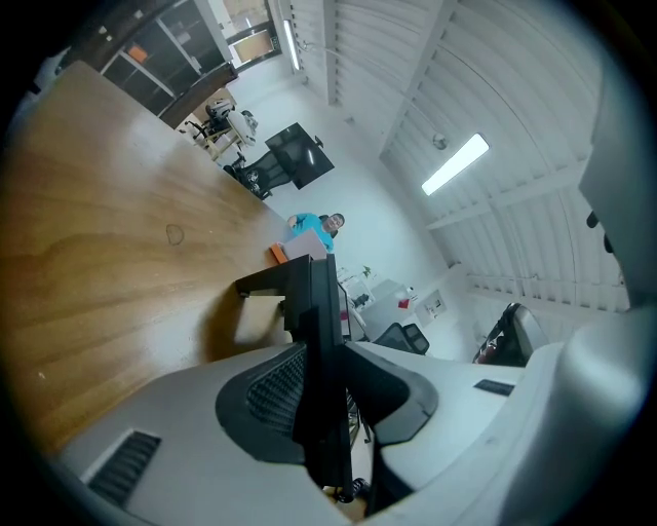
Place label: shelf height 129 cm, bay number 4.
I'd like to know which is nearer the camera: the spot at <409, 246> or the spot at <196, 208>. Answer: the spot at <196, 208>
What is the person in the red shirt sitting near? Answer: The shirt is blue, not red.
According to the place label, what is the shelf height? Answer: The shelf height is 129 cm.
If I'm looking through this camera, how far away is the spot at <329, 122>? A rough figure will do. Answer: roughly 2.9m
Tell me the distance from the camera to the spot @ <320, 297>. A rough figure will do. Answer: roughly 0.1m
Say how far the spot at <419, 152> is from the spot @ <320, 297>. A rough figure will do. Answer: roughly 3.0m
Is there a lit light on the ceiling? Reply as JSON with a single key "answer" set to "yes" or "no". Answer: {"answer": "yes"}
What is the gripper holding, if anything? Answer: It doesn't appear to hold anything.
